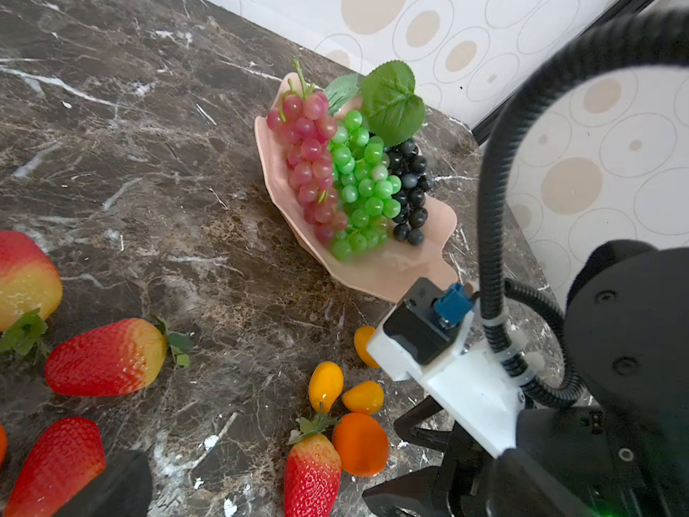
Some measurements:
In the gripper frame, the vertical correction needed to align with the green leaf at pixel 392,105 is 6.6 centimeters up.
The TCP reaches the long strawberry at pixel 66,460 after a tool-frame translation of 12.2 centimeters left, 6.6 centimeters down and 5.5 centimeters forward.
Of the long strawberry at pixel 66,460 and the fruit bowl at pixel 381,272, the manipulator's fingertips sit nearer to the long strawberry.
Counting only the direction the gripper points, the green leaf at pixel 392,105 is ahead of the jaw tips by 34.2 centimeters.
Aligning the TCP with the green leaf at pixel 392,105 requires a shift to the right.
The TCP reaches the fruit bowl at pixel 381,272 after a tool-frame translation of 6.9 centimeters right, 8.0 centimeters down and 26.9 centimeters forward.
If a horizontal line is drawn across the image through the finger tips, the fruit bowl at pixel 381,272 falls above it.
